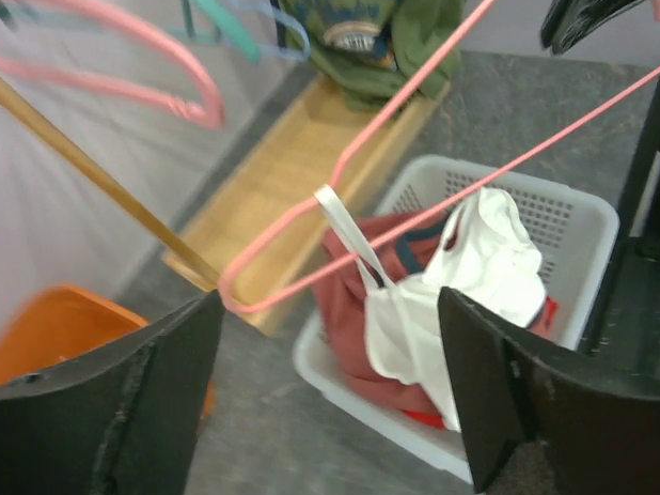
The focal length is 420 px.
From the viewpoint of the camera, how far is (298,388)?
0.581 metres

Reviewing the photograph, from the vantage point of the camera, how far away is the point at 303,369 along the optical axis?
1.575 feet

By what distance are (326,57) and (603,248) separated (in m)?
0.512

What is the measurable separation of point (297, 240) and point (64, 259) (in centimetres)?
38.5

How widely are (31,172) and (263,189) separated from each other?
0.358 metres

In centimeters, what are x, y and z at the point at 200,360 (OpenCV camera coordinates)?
(-3.9, 3.4, 12.7)

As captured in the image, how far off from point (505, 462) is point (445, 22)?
70.7 cm

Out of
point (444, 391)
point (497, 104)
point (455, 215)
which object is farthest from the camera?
point (497, 104)

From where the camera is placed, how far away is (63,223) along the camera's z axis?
67.0 centimetres

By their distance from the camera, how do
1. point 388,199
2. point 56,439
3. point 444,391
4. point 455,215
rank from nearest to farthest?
1. point 56,439
2. point 444,391
3. point 455,215
4. point 388,199

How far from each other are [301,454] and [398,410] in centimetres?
15.8

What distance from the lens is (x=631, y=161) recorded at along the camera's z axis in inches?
23.78

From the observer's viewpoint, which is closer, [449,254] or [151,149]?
[449,254]

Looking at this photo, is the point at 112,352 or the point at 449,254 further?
the point at 449,254

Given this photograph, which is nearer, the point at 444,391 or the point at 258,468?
the point at 444,391

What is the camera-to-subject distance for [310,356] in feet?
1.621

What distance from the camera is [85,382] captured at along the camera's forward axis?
72 mm

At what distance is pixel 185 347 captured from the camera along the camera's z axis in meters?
0.115

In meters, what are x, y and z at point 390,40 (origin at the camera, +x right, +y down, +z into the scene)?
(0.095, -0.327, 0.654)

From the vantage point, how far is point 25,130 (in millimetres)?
586

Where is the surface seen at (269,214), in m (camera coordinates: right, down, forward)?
(-0.108, -0.059, 0.751)

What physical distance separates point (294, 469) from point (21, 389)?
1.740ft

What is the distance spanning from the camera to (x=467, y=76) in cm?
79.0
